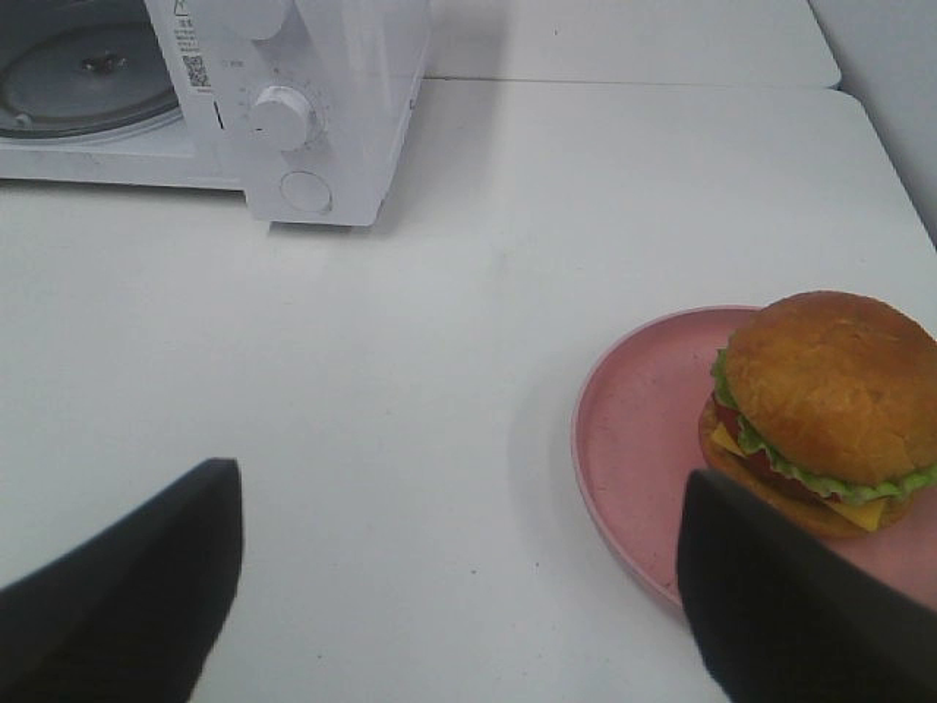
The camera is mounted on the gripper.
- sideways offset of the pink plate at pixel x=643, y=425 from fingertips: right 10.5 cm
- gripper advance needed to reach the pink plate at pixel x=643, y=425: 26.7 cm
